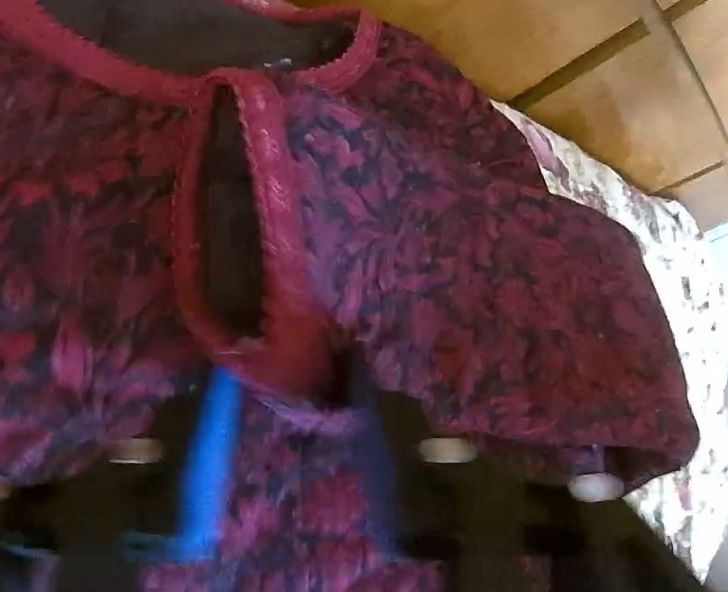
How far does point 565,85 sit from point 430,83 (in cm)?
27.7

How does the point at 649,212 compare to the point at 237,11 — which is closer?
the point at 237,11

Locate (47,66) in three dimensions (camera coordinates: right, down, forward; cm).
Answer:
(-9.2, -6.6, 11.4)

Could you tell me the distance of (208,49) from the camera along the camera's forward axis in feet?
0.519

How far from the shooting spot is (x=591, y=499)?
0.073 meters

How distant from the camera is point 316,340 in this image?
12.1 centimetres

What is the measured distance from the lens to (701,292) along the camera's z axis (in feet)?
2.157

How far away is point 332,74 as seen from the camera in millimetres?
181

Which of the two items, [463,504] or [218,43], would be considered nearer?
[463,504]

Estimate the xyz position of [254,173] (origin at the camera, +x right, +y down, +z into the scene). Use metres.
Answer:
(-0.026, -0.030, 0.117)

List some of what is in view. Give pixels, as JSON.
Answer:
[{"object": "keyhole neckline slit", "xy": [230, 229]}]

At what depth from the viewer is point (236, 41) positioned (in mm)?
169

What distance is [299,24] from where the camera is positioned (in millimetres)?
197

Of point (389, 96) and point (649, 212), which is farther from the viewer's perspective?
point (649, 212)

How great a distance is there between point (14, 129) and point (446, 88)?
0.192 metres

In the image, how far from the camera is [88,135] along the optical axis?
11.8 cm

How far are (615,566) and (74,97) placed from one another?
16.5 cm

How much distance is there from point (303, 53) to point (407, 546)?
0.186 metres
